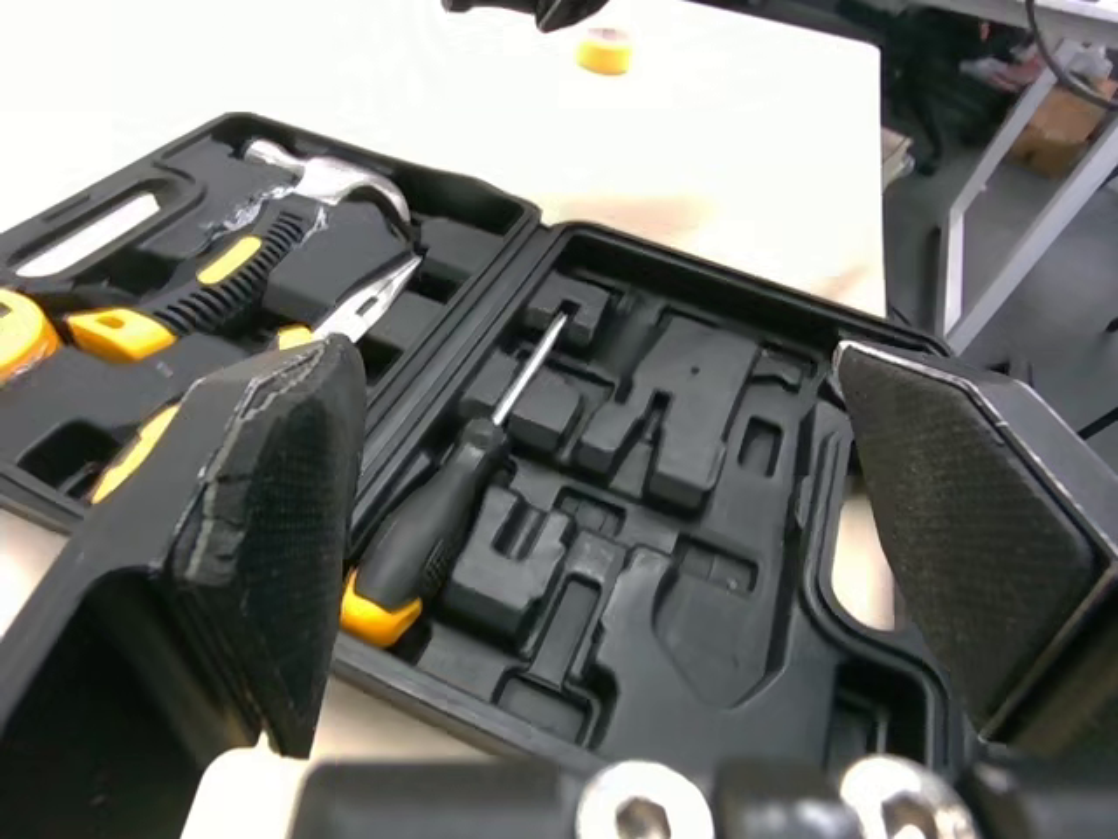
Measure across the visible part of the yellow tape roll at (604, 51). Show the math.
Actual size ~ 4.6 cm
Opposite edges: (577, 51), (633, 51)
Size in the image = 633 - 577 = 56 px
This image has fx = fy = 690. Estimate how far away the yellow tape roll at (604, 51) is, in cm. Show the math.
Depth = focal length * actual size / size in the image = 690 * 4.6 / 56 = 56.7 cm
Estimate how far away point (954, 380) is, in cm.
7.4
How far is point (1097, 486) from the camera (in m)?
0.060
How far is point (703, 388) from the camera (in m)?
0.279
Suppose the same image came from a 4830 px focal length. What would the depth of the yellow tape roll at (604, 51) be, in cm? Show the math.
Depth = focal length * actual size / size in the image = 4830 * 4.6 / 56 = 396.8 cm
